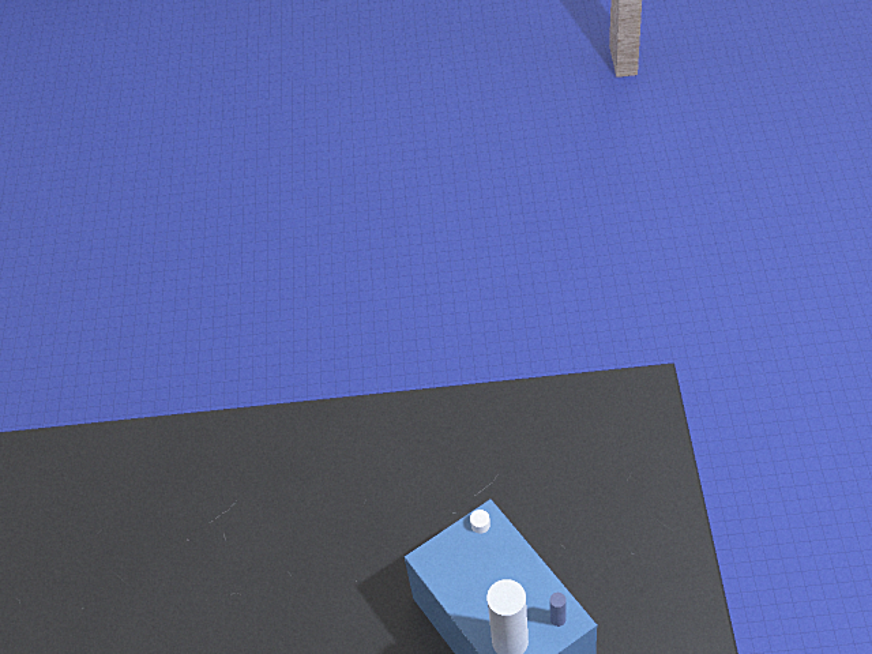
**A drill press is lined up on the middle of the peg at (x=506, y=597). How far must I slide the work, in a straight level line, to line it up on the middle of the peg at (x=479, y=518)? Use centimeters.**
8.4

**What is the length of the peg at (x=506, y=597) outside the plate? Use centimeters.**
6.5

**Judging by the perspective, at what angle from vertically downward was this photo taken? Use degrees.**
37

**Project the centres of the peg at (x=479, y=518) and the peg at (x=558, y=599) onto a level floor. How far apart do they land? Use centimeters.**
8.4

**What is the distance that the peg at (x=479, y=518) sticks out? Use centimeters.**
0.9

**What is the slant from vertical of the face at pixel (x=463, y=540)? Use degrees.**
90

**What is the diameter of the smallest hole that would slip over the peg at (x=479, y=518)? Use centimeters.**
1.3

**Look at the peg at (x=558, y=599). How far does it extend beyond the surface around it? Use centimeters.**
2.9

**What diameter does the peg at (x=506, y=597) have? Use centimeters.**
2.3

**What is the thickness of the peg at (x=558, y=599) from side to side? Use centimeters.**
1.0

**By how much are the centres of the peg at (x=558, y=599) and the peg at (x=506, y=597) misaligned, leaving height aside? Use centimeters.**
3.4

